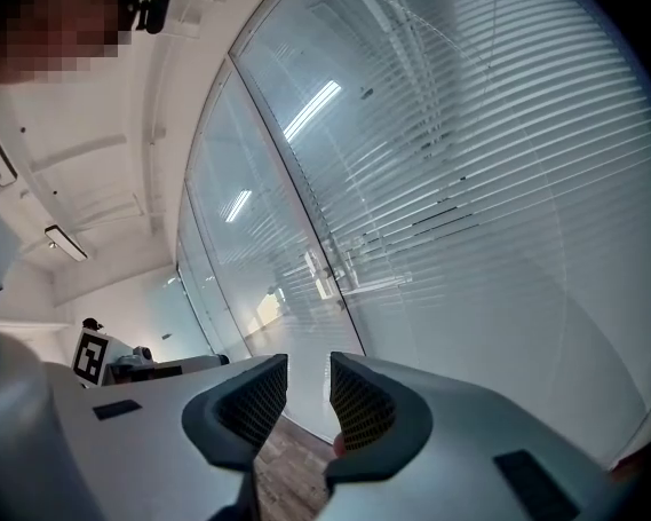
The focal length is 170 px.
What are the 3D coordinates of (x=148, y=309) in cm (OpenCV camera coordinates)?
(-395.8, 107.6, 264.8)

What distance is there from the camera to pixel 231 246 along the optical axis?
914 millimetres

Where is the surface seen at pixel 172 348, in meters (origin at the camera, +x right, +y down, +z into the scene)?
(-3.402, 1.969, 2.733)

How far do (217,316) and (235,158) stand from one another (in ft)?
5.264

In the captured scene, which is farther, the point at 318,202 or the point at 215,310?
the point at 215,310

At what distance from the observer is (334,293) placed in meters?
0.534

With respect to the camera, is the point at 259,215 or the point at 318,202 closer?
the point at 318,202

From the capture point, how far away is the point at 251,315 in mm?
1006

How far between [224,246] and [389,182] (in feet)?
3.246

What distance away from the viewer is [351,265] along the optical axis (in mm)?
493

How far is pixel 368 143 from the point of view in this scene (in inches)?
14.75

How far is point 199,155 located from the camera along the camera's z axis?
0.937 metres

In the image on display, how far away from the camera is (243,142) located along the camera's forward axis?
618 millimetres

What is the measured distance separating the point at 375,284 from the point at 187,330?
178.66 inches

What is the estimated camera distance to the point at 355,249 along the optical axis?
1.560ft

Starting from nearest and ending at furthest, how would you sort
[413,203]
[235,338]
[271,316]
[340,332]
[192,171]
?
1. [413,203]
2. [340,332]
3. [271,316]
4. [192,171]
5. [235,338]

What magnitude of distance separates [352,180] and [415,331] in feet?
1.402

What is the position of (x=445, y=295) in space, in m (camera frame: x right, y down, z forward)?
(0.280, 0.079, 0.361)

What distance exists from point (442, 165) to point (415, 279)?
25.9cm

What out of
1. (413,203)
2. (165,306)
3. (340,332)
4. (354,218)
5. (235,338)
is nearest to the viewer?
(413,203)

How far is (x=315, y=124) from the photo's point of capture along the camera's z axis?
1.414 feet

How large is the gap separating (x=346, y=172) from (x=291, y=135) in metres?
0.239

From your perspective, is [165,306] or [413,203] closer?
[413,203]
